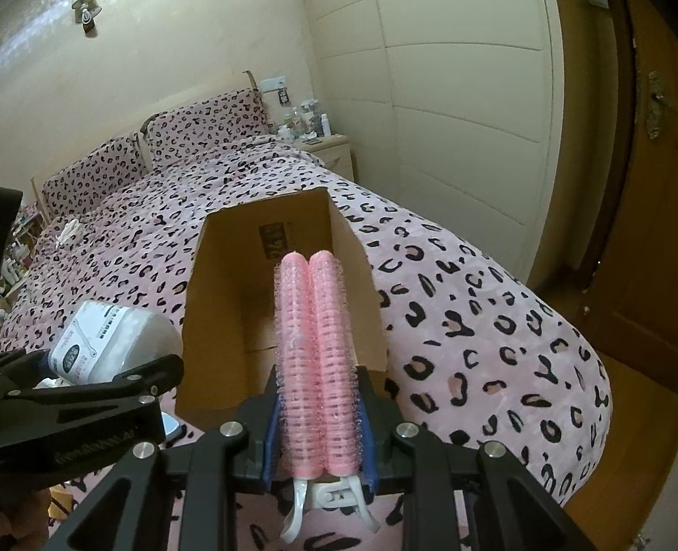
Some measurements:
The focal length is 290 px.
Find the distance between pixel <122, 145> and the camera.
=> 125 cm
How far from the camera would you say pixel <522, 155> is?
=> 75 cm
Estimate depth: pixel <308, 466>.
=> 8 cm
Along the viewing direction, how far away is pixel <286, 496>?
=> 23 cm
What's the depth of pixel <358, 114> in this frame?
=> 152 cm
